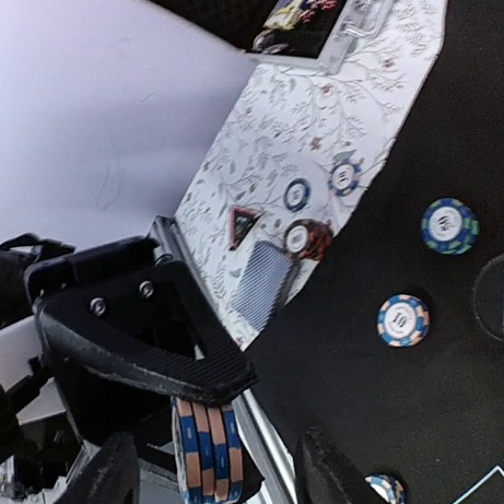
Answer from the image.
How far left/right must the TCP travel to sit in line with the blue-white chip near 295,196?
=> right: 9.6 centimeters
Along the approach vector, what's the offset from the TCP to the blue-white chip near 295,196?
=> 34.2 centimeters
